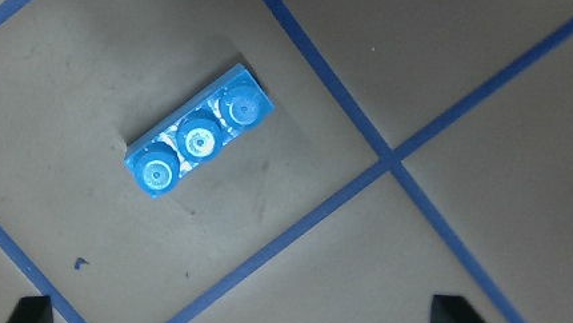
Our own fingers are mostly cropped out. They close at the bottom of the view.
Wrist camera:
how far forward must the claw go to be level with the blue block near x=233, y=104 About 9 in along the axis.
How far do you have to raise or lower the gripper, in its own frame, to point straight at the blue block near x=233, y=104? It's 1 in up in the gripper's frame.
